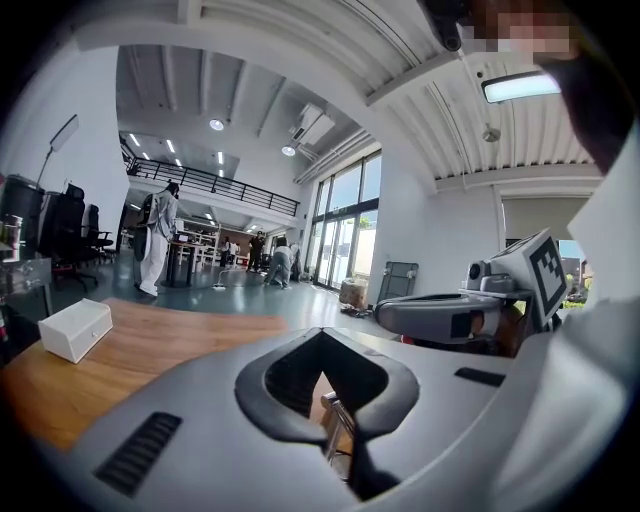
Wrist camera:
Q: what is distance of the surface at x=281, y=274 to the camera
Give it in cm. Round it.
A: 398 cm, roughly.
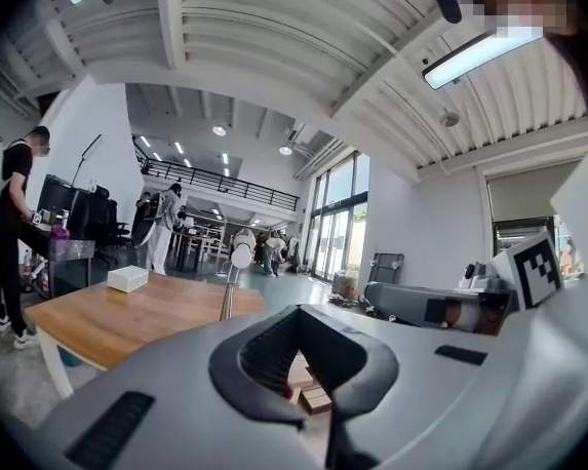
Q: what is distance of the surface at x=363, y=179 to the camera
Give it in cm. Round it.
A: 422 cm, roughly.
